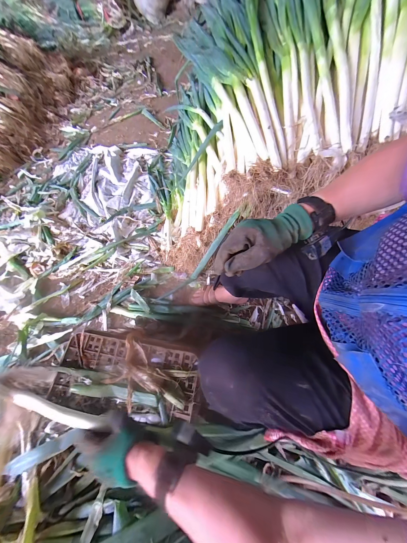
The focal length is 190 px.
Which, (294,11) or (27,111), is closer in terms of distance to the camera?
(294,11)

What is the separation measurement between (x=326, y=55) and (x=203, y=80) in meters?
0.482

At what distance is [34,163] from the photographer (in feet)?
4.454

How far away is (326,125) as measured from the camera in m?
0.564

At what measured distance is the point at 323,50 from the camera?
0.515 metres

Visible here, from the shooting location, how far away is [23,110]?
58.04 inches

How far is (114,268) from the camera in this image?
3.078 feet

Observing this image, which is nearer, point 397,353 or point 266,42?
point 397,353

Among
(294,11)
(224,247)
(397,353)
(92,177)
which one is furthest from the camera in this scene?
(92,177)

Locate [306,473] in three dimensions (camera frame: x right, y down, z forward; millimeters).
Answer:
(287, 563, 538)

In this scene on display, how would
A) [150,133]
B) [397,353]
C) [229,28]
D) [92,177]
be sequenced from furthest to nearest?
[150,133] > [92,177] > [229,28] > [397,353]

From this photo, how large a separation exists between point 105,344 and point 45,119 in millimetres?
2022

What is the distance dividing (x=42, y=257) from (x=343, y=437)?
1.269 m

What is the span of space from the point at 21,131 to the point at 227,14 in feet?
5.212

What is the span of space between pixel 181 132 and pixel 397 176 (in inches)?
34.69

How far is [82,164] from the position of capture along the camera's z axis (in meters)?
1.317

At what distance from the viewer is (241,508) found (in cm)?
22.8

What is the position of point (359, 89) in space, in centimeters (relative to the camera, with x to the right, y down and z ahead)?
(42.6, -49.9, 53.0)

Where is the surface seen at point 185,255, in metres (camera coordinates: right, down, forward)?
(-0.074, -0.064, 0.793)

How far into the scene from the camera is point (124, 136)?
1.412 m

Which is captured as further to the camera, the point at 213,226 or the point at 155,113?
the point at 155,113

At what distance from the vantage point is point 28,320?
80.5 centimetres

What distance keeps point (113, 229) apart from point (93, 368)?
0.717m
